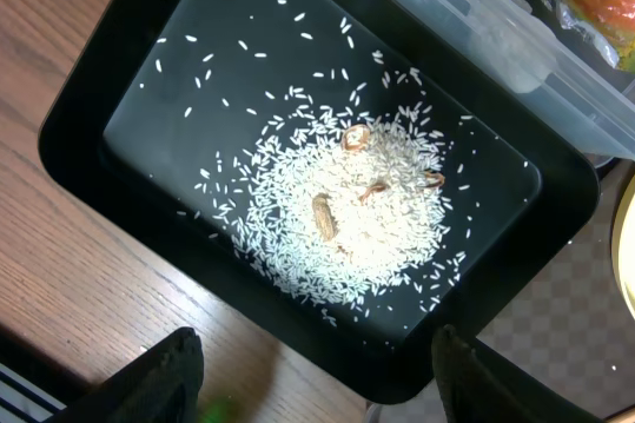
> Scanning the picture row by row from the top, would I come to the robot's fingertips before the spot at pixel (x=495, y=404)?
Yes.
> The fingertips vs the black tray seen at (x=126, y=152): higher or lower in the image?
The fingertips are lower in the image.
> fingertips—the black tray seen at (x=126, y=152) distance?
About 211mm from the black tray seen at (x=126, y=152).
